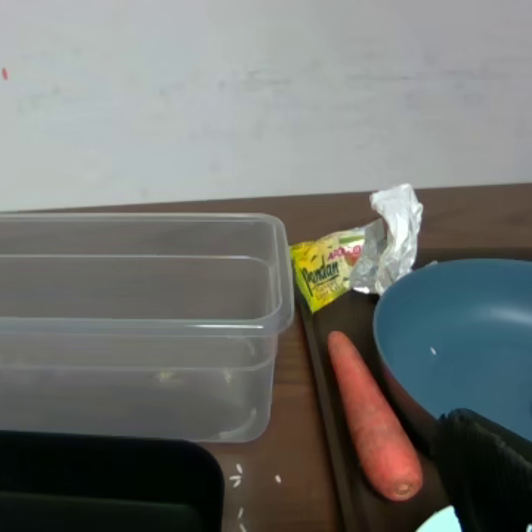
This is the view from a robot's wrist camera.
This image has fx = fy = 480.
Prompt: Would tapping the carrot from the left move it closer to the middle of the image?
Response: no

Prompt: With the camera's rightward direction counted as positive, is the sideways correction the gripper needs to line up with the carrot negative or positive?
Response: positive

